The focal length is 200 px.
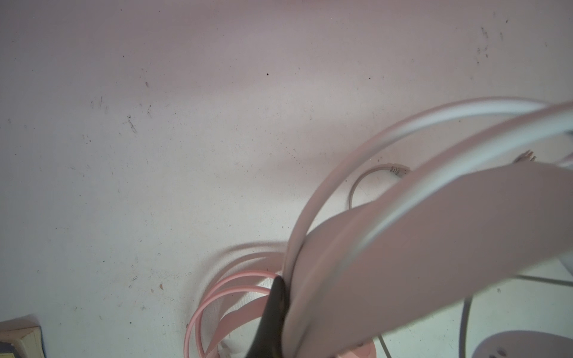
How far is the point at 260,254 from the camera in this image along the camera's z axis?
27.5 cm

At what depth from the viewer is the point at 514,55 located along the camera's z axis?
29.5 centimetres

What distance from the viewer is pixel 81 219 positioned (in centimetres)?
25.3

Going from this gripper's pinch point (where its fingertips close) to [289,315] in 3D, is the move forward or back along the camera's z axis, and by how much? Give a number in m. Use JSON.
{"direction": "back", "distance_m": 0.026}

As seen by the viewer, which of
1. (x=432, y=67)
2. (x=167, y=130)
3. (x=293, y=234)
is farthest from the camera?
(x=432, y=67)

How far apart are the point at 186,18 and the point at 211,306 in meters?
0.354

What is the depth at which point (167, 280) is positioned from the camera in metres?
0.266

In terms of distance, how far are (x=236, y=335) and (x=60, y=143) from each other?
0.324 metres

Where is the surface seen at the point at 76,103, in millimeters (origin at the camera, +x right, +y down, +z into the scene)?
(-261, -83, 247)

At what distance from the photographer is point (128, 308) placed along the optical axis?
0.263 m

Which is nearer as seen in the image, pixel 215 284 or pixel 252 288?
pixel 252 288

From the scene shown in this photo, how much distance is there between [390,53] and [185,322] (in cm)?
44.4

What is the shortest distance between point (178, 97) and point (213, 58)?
65 mm

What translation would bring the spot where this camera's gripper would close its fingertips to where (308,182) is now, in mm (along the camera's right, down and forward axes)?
(29, -42, 182)

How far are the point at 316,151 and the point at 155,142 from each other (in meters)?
0.210

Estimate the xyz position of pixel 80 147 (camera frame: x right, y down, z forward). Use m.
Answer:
(-0.259, -0.032, 0.250)

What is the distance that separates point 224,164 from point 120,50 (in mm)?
183

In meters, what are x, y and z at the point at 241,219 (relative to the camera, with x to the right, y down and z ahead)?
(-0.062, 0.055, 0.271)

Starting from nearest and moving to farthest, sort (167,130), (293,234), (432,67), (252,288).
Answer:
(293,234)
(252,288)
(167,130)
(432,67)

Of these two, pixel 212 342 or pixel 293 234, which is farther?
pixel 212 342

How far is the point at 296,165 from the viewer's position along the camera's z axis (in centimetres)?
27.4

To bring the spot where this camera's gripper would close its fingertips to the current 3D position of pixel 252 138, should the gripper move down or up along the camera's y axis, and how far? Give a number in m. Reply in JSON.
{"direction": "up", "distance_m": 0.097}

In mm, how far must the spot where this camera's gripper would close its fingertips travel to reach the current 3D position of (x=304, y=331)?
30

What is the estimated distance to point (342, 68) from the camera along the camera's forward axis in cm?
27.4

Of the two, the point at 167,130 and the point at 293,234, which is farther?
the point at 167,130

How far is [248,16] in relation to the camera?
260 mm

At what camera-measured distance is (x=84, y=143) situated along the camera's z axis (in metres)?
0.250
